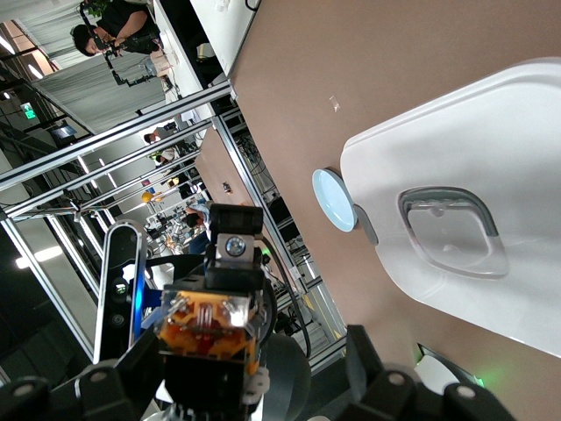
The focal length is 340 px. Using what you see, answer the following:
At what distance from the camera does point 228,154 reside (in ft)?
6.654

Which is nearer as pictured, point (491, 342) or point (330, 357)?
point (491, 342)

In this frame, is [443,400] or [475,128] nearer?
[443,400]

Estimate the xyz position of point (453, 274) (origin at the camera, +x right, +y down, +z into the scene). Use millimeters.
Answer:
(180, 65, 355)

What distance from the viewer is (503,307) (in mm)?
308

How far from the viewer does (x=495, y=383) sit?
655 millimetres

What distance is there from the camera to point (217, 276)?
0.142 metres

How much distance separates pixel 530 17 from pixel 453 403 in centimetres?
37.7

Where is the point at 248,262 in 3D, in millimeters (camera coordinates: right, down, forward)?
(-15, 23, 154)

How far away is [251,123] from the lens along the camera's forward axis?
1291 millimetres

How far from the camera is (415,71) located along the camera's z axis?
1.548 feet

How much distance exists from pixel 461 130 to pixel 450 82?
21.5 centimetres

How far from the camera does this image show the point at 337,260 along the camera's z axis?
115.8 cm

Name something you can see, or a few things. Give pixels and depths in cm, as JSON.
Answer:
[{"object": "brown table", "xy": [368, 61], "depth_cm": 54.9}]

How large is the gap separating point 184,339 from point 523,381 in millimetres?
678

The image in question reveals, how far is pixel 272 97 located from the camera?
983 mm

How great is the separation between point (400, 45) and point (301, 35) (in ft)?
0.917

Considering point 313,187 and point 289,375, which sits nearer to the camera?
point 289,375
